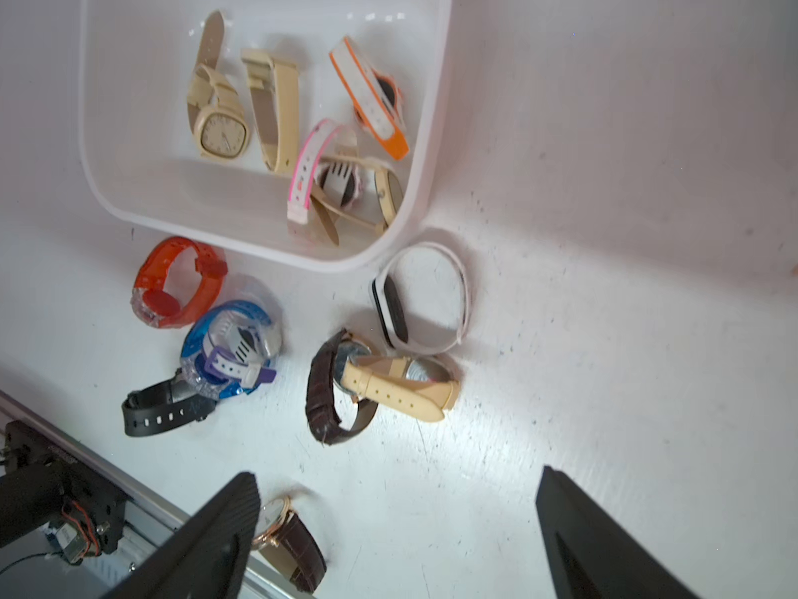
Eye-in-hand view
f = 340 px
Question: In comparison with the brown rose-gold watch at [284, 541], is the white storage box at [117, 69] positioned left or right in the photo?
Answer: left

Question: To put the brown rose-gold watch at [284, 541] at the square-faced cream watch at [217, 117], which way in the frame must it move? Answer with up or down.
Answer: up

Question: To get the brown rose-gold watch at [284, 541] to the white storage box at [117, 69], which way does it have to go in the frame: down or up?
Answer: up

